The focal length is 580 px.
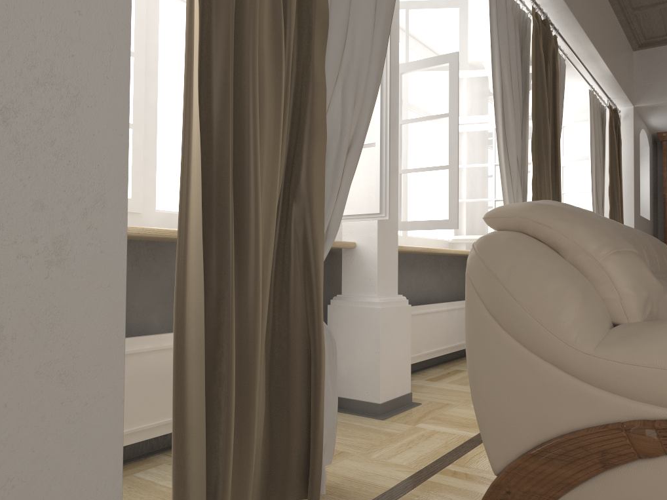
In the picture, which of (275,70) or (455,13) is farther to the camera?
(455,13)

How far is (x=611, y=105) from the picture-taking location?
5410 millimetres

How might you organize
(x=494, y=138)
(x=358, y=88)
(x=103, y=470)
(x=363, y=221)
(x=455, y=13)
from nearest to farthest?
(x=103, y=470) → (x=358, y=88) → (x=363, y=221) → (x=455, y=13) → (x=494, y=138)

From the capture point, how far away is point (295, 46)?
5.46ft

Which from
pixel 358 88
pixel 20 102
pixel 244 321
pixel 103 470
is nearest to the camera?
pixel 20 102

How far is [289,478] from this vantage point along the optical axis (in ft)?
5.20

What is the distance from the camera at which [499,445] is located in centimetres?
159

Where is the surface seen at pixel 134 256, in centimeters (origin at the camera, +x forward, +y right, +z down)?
(206, -71, 2)

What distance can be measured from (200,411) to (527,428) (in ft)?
2.83

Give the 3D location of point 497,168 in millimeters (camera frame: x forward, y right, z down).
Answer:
(4575, 1292, -640)

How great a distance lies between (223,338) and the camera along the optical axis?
1.30 metres

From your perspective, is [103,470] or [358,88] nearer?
[103,470]

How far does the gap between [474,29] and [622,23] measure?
2.05 meters

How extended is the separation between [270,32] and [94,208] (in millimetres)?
763

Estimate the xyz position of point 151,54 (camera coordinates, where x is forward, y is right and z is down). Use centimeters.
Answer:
(226, -71, -76)

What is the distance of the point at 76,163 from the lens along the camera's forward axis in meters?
0.92

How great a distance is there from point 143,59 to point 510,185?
200cm

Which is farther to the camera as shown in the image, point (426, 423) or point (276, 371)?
point (426, 423)

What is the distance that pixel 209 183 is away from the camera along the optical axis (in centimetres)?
132

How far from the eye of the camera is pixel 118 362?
98 centimetres

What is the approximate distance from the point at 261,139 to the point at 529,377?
94 cm

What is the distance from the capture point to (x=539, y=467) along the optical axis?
151 cm

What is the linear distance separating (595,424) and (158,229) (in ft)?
4.50
